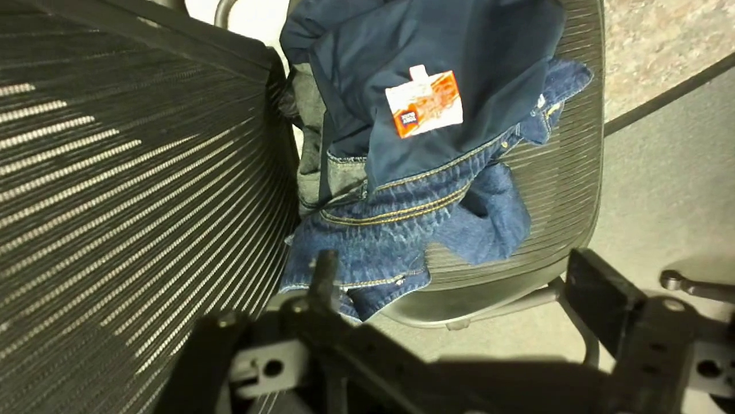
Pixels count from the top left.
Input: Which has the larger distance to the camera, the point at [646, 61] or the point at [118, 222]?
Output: the point at [646, 61]
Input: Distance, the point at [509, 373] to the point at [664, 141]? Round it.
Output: around 133 cm
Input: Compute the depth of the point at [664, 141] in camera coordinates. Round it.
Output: around 115 cm
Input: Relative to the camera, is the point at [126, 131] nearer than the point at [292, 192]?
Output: yes
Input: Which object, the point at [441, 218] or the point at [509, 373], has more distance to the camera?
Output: the point at [441, 218]
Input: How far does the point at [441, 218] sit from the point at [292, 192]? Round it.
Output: around 28 cm
